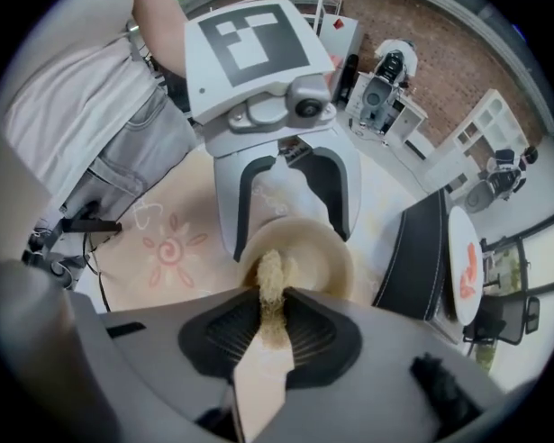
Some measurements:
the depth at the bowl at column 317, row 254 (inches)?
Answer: 6.5 in, roughly.
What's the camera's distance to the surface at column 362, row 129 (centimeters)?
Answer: About 173.2 cm.
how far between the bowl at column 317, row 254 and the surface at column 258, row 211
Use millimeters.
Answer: My estimate is 103 mm.
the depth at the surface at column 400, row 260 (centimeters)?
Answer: 15.9 cm.
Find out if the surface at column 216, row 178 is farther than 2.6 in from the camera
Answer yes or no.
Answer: yes
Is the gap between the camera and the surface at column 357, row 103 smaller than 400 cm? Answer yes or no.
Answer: yes
